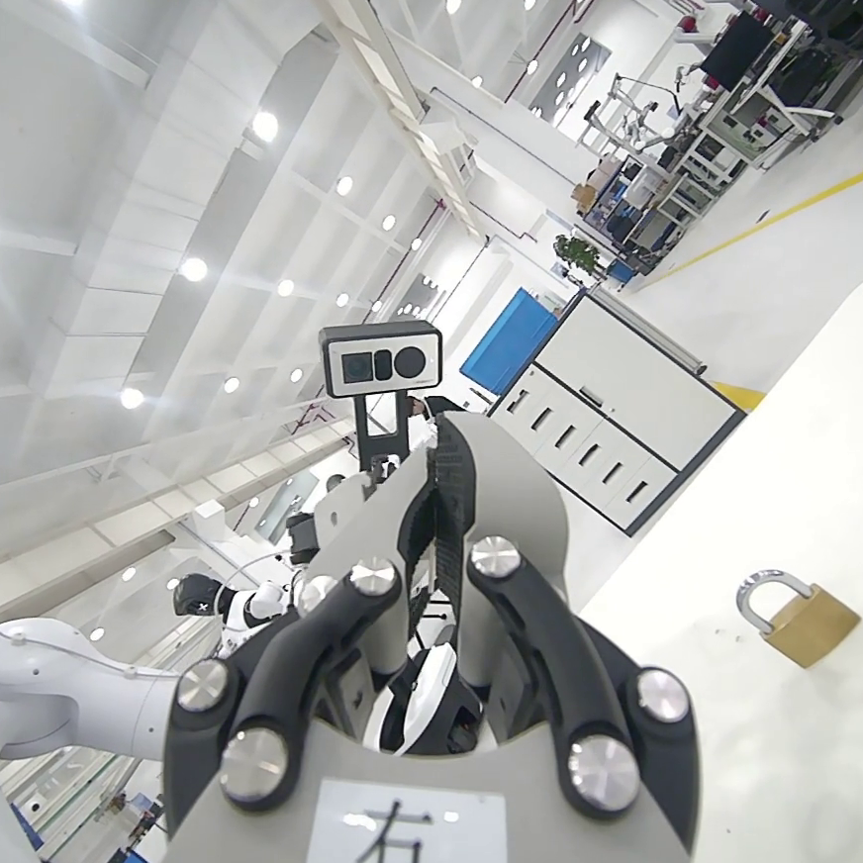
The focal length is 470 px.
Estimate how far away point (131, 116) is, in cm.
280.0
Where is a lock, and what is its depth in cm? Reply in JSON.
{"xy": [801, 623], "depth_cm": 26.0}
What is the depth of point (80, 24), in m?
2.264
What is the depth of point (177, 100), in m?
2.841
